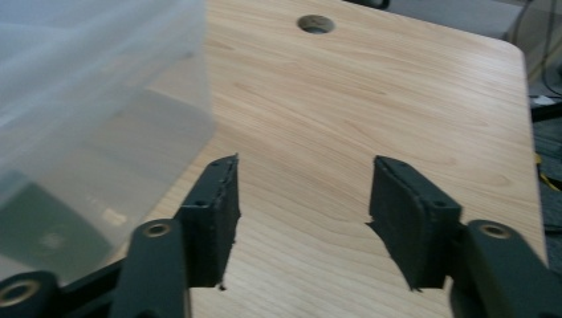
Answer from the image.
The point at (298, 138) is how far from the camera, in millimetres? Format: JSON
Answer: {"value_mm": 251}
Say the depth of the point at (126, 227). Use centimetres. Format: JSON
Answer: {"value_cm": 18.5}
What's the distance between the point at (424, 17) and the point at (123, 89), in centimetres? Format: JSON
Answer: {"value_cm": 190.3}
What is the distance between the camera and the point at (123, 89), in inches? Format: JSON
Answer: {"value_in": 5.5}
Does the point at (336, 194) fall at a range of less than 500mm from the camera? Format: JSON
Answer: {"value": true}
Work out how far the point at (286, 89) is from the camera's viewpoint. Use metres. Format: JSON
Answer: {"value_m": 0.291}
